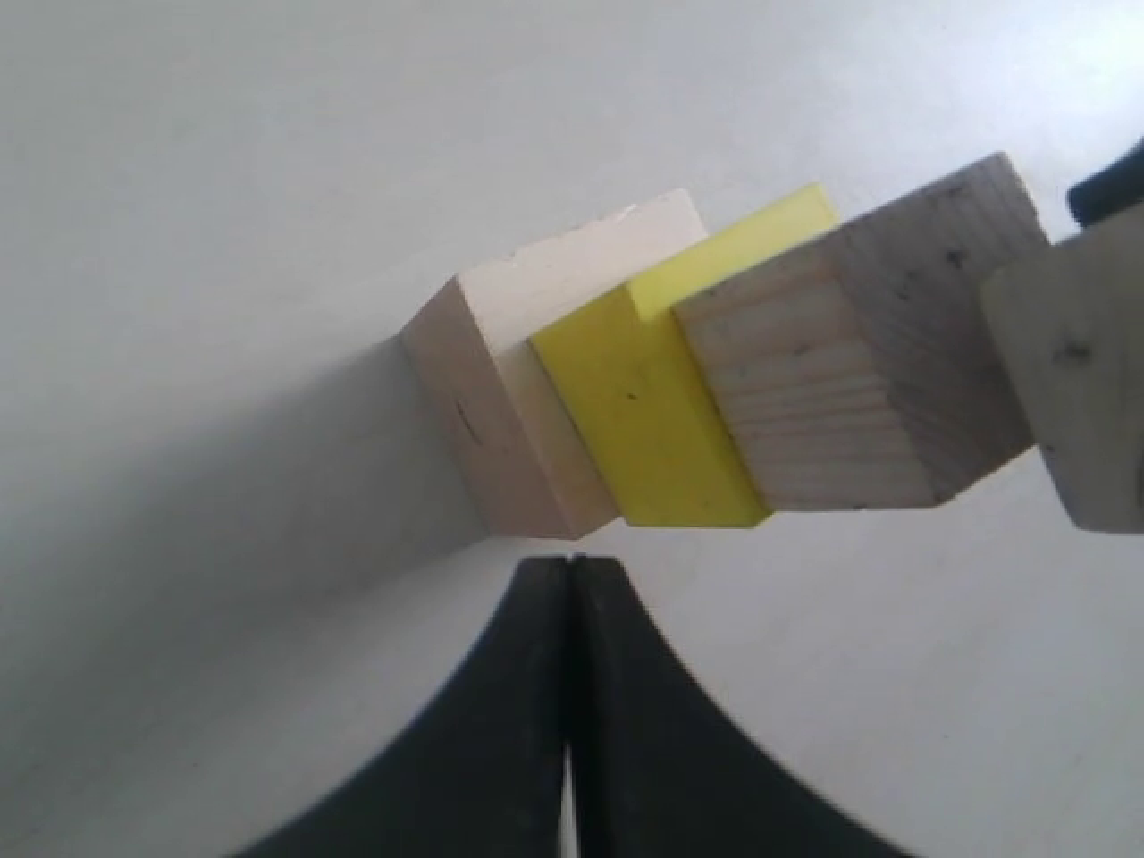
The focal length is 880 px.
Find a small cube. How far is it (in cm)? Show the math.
Location: (851, 367)
Opposite edges: (839, 228), (961, 491)
Size in the image = √((961 - 839)² + (491 - 228)²) = 290 px
Actual size ≈ 4.7 cm
Distance from the camera = focal length · actual size / size in the image = 880 · 4.7 / 290 = 14.3 cm
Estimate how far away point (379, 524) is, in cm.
29.6
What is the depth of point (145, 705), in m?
0.263
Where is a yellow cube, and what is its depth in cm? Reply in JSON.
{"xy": [621, 367], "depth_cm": 20.1}
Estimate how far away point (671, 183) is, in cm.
35.8
